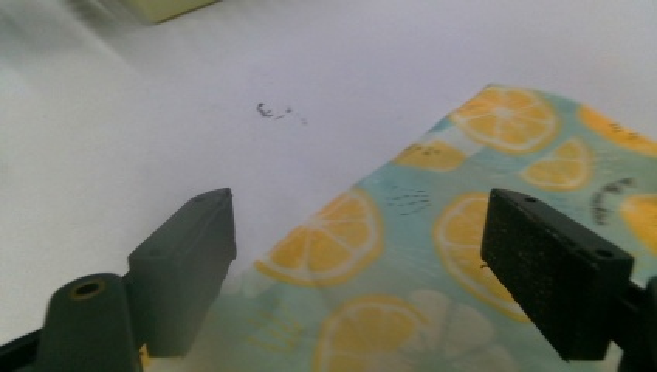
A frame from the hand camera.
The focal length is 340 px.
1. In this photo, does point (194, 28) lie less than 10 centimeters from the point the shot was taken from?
No
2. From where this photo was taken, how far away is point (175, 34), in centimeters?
22.2 centimeters
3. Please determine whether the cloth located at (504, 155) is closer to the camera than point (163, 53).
Yes
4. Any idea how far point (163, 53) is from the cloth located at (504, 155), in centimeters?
20.3 centimeters
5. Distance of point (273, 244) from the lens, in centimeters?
13.2 centimeters
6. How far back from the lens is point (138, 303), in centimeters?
6.2 centimeters
